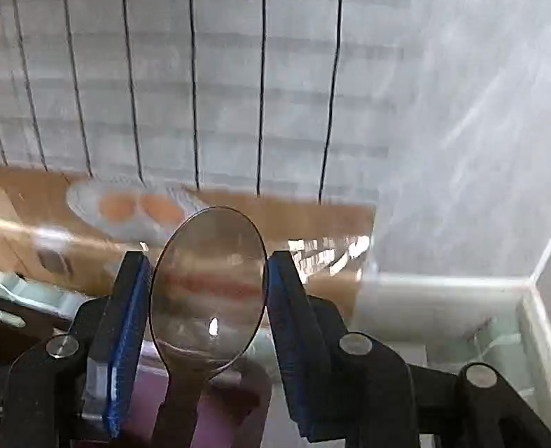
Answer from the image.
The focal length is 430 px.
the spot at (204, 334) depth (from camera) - 12.4 centimetres.
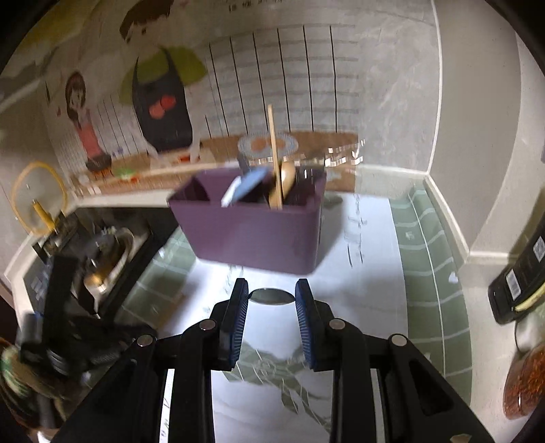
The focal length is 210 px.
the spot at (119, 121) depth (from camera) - 39.2 centimetres.
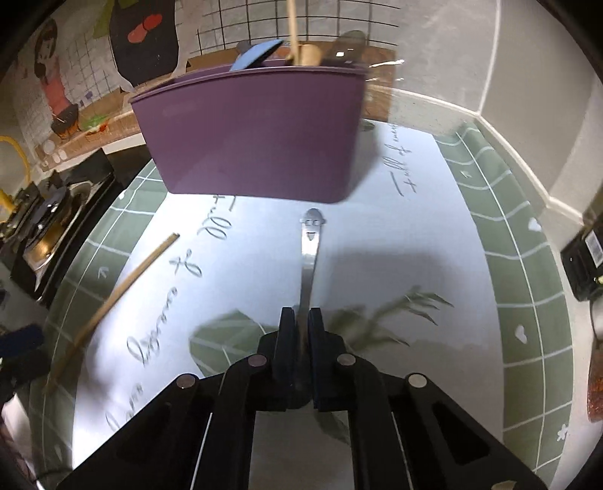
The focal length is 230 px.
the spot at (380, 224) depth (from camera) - 17.1 centimetres.
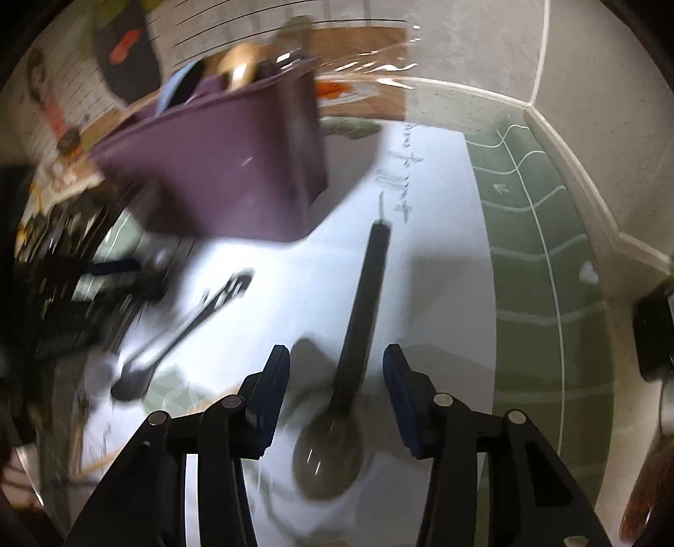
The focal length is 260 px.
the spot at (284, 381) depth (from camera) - 10.5 centimetres.
